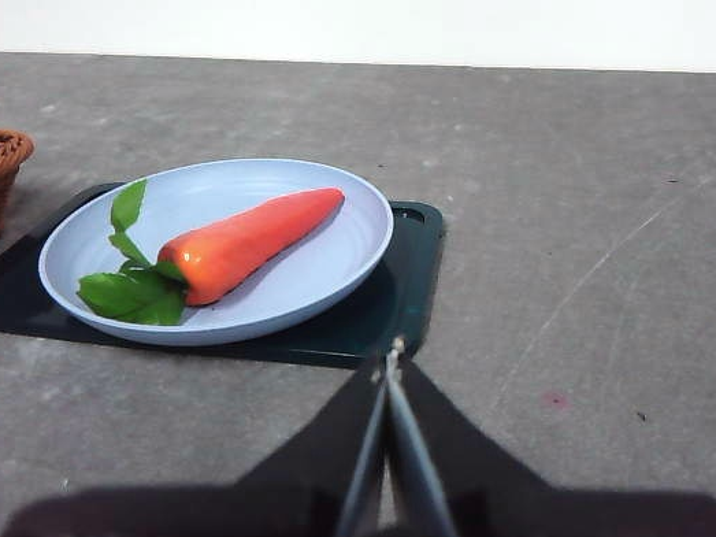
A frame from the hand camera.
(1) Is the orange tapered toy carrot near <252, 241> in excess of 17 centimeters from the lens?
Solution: yes
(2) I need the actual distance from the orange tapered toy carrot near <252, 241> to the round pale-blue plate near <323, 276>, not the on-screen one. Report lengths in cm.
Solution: 4.5 centimeters
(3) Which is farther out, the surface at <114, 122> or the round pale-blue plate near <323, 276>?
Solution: the surface at <114, 122>
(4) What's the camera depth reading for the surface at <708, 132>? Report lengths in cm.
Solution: 53.7 centimeters
